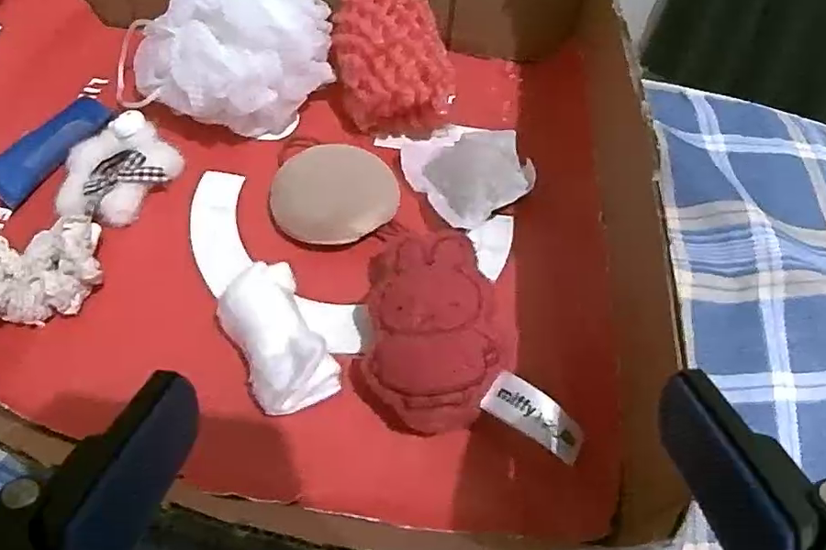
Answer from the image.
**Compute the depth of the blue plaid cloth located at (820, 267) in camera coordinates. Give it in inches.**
8.9 inches.

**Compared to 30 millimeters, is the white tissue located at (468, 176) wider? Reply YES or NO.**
YES.

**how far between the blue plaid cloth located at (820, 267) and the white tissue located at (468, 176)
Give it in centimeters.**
17.9 centimeters.

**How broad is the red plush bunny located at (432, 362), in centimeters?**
4.0 centimeters.

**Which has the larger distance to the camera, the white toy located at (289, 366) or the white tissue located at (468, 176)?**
The white tissue.

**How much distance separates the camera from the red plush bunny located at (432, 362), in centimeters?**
16.2 centimeters.

